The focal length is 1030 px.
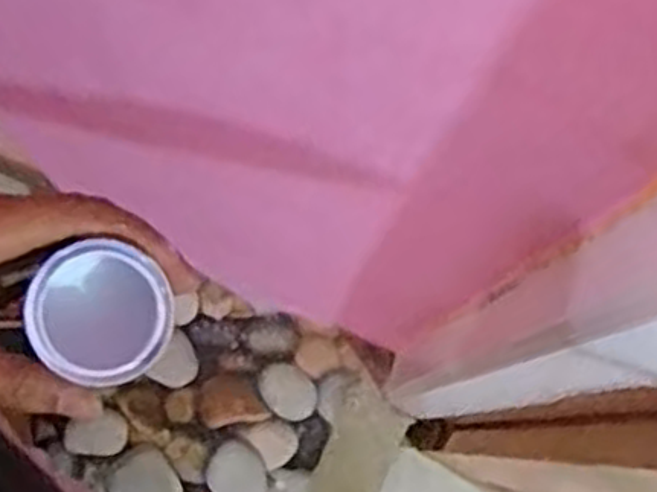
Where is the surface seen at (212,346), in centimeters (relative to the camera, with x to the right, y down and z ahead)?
(-16.2, 14.1, 143.0)

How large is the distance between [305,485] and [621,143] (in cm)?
103.5

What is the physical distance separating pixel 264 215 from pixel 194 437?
0.471 meters

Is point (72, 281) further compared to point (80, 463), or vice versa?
point (80, 463)

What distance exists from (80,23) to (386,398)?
90.2cm

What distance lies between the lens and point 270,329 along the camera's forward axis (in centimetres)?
144.0

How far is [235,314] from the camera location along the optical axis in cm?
143.6

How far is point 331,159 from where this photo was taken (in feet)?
2.111

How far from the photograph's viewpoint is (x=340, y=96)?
52.2 cm

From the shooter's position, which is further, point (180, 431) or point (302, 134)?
point (180, 431)

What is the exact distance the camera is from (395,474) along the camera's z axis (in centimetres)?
166.9

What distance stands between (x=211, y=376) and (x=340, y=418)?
0.188 m

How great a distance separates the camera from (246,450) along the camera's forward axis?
1388mm

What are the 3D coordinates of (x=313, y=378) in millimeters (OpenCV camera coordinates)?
(-21, 183, 1420)

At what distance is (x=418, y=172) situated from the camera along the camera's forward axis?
24.08 inches

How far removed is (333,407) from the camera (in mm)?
1408

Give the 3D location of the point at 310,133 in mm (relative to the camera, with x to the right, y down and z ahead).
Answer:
(-11, -67, 611)

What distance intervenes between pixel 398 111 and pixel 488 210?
133 mm

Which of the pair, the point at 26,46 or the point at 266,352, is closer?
the point at 26,46

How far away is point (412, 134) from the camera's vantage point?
0.544 m

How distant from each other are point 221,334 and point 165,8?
0.972 m

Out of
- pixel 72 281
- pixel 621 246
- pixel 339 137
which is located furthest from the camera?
pixel 339 137

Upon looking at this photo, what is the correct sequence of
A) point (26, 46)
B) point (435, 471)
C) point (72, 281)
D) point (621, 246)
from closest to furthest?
1. point (72, 281)
2. point (621, 246)
3. point (26, 46)
4. point (435, 471)
